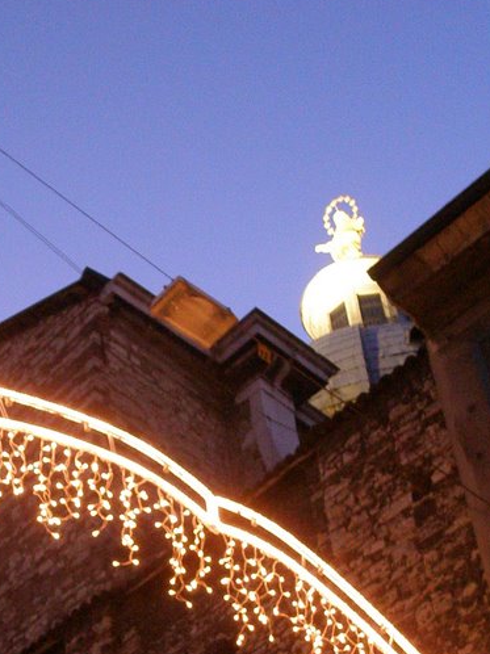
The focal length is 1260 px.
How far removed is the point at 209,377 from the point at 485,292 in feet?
20.9

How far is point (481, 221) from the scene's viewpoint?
8.74m

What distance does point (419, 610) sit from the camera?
7.88 m

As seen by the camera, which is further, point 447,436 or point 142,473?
point 447,436

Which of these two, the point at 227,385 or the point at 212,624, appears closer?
the point at 212,624

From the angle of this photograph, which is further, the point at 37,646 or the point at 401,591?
the point at 37,646

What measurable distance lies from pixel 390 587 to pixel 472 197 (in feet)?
8.81

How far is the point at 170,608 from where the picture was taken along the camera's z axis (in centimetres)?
981

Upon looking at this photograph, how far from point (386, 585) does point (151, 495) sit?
12.1 ft

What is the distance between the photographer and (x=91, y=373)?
43.4 ft

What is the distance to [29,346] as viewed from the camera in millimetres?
14790

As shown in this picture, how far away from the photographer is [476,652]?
736cm

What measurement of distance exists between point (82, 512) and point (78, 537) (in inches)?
10.6

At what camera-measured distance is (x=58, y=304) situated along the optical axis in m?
14.8

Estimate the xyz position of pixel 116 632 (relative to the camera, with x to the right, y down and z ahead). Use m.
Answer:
(-1.03, 2.46, 9.92)

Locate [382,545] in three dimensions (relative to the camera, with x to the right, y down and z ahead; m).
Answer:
(0.93, 1.47, 8.45)

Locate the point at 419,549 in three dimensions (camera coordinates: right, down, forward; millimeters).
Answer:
(1136, 1445, 8171)

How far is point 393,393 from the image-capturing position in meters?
9.25

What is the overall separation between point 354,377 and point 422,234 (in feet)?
89.2

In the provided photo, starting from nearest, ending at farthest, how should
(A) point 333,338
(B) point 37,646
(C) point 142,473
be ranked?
(C) point 142,473, (B) point 37,646, (A) point 333,338

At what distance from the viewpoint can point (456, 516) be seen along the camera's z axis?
8.09 m

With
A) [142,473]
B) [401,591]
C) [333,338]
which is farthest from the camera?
[333,338]

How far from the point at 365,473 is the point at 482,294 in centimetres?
148
